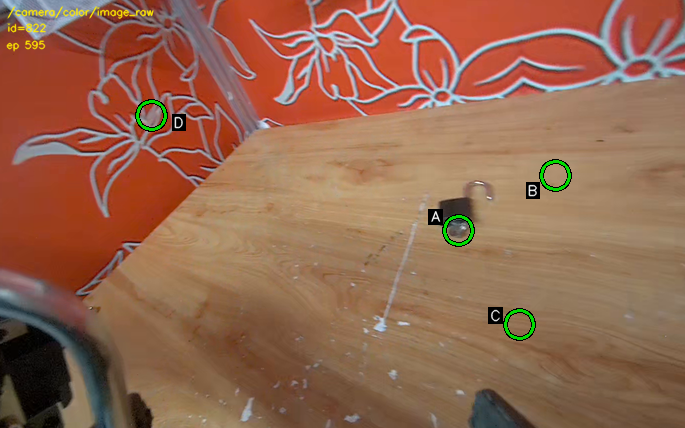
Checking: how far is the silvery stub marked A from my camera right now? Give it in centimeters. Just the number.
34.6

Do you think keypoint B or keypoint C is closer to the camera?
keypoint C

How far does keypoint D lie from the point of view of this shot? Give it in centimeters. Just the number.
69.8

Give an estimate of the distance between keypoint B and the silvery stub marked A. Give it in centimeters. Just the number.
10.9

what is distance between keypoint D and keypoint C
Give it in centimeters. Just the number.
75.1

